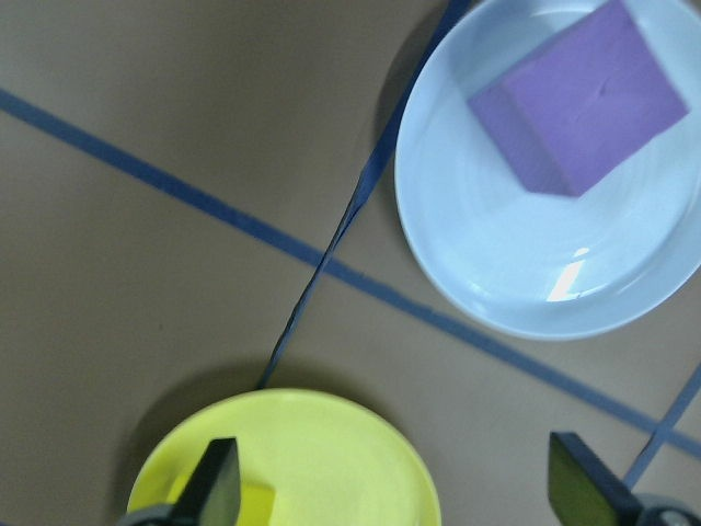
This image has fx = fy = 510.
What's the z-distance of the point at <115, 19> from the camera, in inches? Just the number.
10.7
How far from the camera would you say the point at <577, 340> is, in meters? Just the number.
0.323
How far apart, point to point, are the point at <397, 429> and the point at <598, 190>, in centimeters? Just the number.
19.3
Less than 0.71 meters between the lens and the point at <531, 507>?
yes
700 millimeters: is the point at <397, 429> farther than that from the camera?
no
